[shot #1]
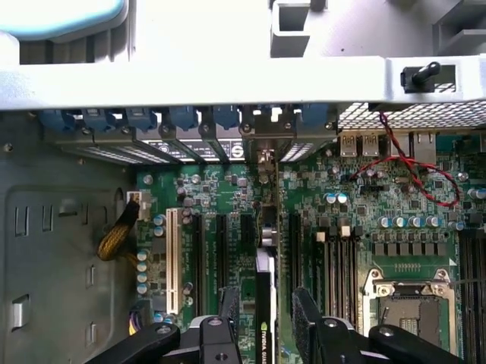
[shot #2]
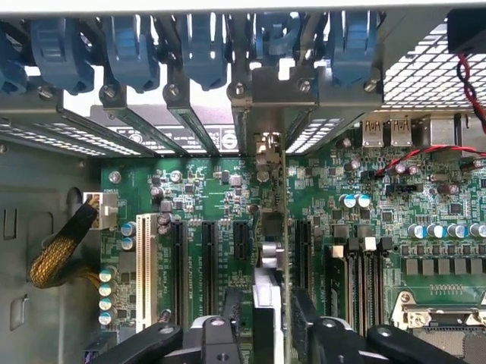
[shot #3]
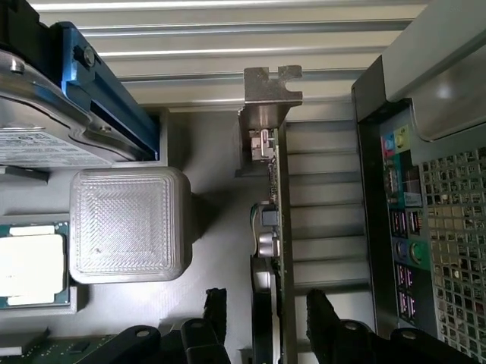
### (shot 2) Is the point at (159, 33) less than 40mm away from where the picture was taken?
Nope.

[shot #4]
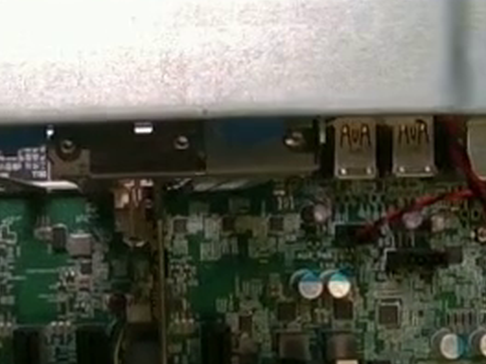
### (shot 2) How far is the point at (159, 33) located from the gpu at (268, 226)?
92mm.

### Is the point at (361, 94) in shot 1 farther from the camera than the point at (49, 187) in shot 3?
Nope.

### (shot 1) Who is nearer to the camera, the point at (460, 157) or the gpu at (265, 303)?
The gpu at (265, 303).

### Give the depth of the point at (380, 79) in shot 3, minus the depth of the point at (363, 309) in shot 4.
-71mm.

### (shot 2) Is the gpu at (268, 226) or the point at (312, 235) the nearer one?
The gpu at (268, 226).

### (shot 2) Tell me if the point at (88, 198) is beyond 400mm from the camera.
Nope.

